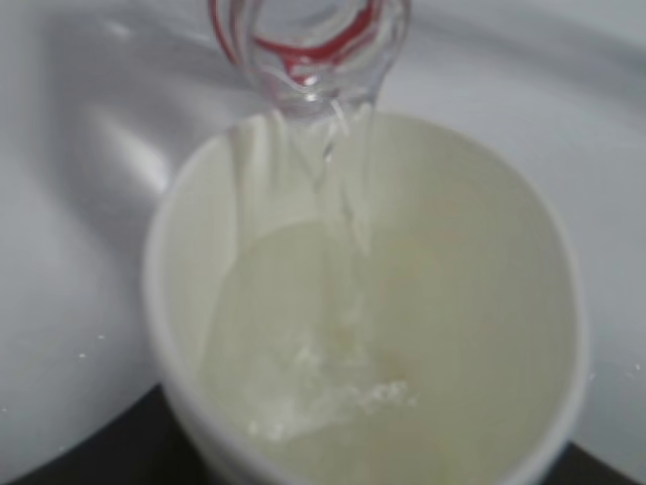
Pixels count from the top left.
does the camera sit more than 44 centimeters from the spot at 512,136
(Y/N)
N
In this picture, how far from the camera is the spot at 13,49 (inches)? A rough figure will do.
That's 10 inches.
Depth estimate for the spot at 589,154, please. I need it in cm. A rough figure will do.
Estimated at 25 centimeters.
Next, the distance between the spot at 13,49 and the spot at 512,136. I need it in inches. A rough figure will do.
Around 10 inches, point to point.
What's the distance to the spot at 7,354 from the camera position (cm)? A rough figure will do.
I'd say 14 centimeters.
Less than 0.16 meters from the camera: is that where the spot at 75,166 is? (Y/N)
N
